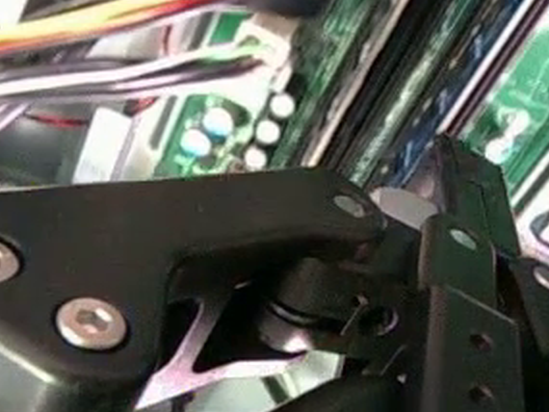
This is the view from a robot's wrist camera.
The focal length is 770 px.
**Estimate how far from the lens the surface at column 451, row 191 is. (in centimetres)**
about 14.5 centimetres

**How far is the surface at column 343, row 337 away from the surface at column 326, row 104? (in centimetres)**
about 9.4 centimetres

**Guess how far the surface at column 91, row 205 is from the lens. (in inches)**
about 3.8 inches

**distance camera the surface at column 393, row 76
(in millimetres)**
about 193 millimetres

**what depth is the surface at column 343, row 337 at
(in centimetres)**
about 11.3 centimetres

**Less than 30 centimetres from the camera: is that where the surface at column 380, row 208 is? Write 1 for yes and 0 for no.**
1

